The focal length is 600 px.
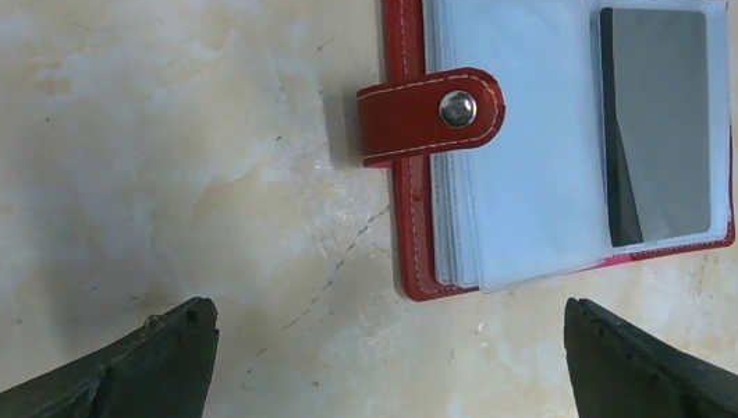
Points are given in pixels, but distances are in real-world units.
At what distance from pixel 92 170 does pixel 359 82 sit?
7.7 centimetres

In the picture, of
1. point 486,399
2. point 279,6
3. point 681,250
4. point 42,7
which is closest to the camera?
point 42,7

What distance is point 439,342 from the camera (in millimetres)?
195

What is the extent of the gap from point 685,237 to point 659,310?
3.3cm

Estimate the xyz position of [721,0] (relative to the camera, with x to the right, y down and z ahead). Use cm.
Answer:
(14.1, -8.3, 23.7)

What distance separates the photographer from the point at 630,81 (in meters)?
0.22

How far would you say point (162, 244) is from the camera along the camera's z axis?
0.514 feet

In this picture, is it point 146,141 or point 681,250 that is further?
point 681,250

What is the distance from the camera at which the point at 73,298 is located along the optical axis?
0.485 feet

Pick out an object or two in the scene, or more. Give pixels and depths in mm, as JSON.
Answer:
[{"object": "holder", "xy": [568, 127], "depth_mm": 205}]

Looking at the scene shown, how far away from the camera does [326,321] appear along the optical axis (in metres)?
0.18

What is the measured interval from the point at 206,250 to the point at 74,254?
0.03m

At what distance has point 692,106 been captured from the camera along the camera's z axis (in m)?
0.23

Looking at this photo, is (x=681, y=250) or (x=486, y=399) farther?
(x=681, y=250)

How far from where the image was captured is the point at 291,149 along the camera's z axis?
0.563 feet

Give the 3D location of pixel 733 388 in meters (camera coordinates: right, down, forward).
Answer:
(0.055, 0.027, 0.088)

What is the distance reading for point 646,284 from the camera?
0.24 metres

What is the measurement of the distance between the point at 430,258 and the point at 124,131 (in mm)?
93
